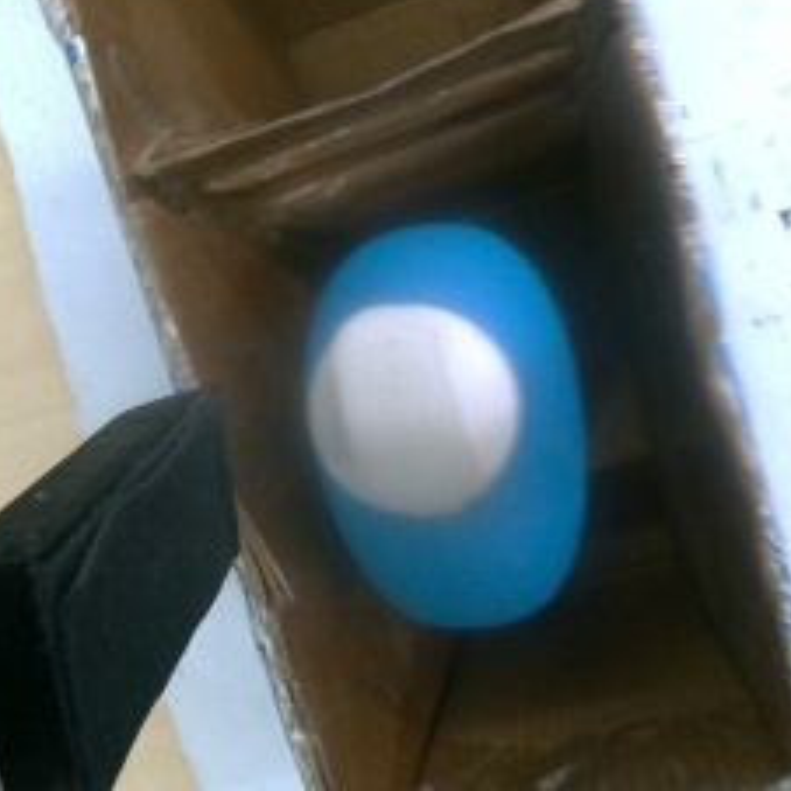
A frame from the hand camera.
Tell me the width of the white cap located at (414,411) in the real world.
3.2 centimetres
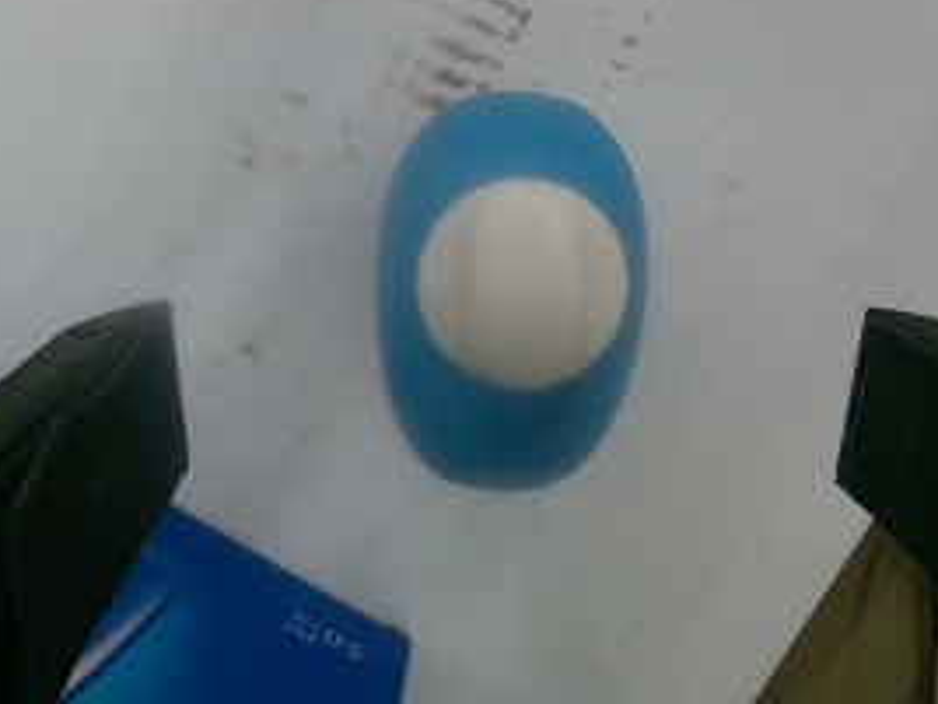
Tell me the width of the white round cap located at (516,292) in the real world.
3.2 centimetres
